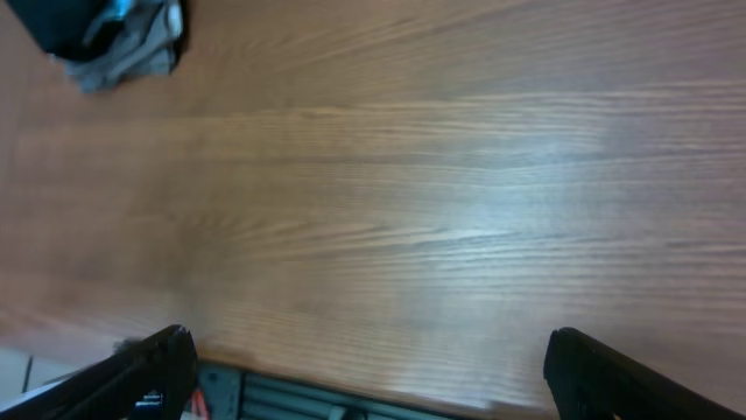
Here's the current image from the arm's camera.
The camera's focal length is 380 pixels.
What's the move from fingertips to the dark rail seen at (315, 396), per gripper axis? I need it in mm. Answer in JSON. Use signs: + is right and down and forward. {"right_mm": -69, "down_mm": 330, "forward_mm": 253}
